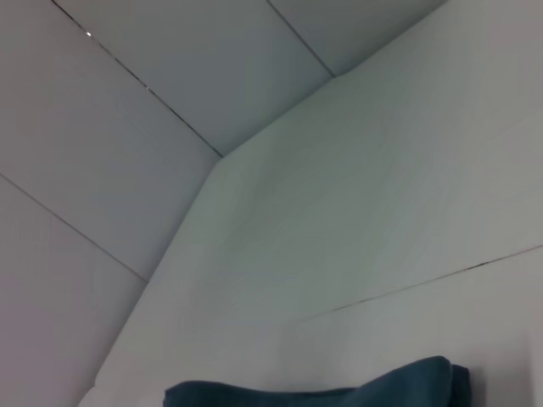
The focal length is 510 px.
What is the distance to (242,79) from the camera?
105.7cm

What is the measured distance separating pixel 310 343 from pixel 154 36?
2.575 feet

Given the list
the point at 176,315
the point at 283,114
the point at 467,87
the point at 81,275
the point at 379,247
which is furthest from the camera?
the point at 283,114

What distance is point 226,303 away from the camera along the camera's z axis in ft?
2.262

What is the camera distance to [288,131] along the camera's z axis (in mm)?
983

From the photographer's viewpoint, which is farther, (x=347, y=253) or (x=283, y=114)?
(x=283, y=114)

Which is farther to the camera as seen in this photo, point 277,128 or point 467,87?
point 277,128

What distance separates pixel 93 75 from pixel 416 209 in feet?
2.708

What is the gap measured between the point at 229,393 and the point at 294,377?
68mm

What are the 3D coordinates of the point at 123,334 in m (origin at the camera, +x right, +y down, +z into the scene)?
(-0.271, 0.229, 0.918)

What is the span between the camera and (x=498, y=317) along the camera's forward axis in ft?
1.152

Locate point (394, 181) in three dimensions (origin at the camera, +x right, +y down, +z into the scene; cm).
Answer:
(13.2, -2.7, 57.2)

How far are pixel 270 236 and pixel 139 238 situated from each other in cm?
42.2

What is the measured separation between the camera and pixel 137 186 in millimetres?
1082

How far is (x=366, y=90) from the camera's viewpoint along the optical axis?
2.705 ft

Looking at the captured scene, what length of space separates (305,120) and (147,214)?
389 mm

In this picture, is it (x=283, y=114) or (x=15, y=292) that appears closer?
(x=15, y=292)

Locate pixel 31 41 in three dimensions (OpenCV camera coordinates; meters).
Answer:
(-0.475, -0.320, 1.008)

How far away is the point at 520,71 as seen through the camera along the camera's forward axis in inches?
21.00

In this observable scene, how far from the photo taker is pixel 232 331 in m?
0.622

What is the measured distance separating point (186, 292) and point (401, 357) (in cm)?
49.7

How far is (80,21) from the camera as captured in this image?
1079 millimetres

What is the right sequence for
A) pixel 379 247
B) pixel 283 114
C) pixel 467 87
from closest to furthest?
pixel 379 247 < pixel 467 87 < pixel 283 114
